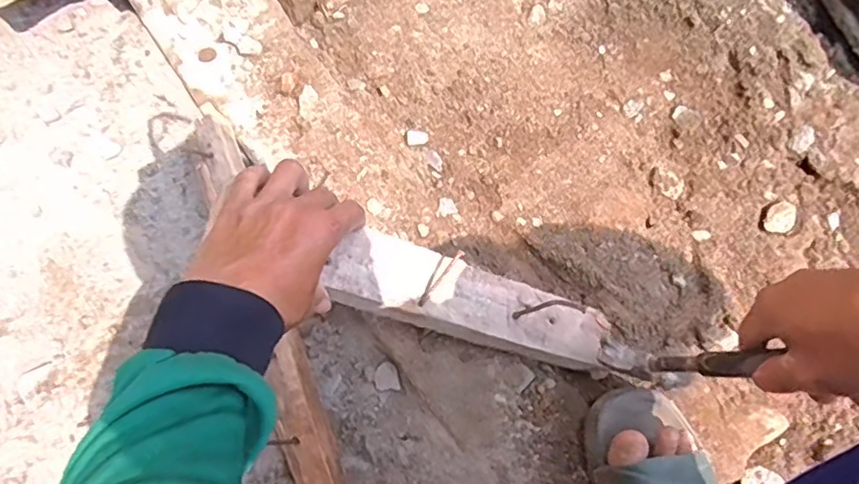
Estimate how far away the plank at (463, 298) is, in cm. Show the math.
Edges: (331, 257), (600, 346)
True size ≈ 25.1 cm
Size in pixels = √((600 - 331)² + (346 - 257)²) = 283 px
Focal length ≈ 590 px
Distance = focal length × true size / size in pixels = 590 × 25.1 / 283 = 52.3 cm
